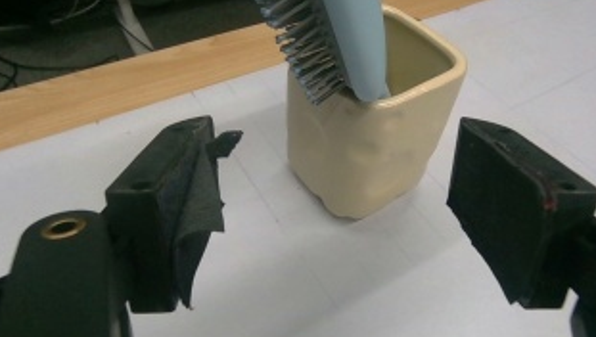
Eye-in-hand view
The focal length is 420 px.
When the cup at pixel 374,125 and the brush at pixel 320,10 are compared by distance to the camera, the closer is the brush.
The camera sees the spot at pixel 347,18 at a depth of 15.1 cm.
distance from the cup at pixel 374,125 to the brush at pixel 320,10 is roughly 7.3 cm
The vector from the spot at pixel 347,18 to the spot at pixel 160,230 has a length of 10.8 cm.
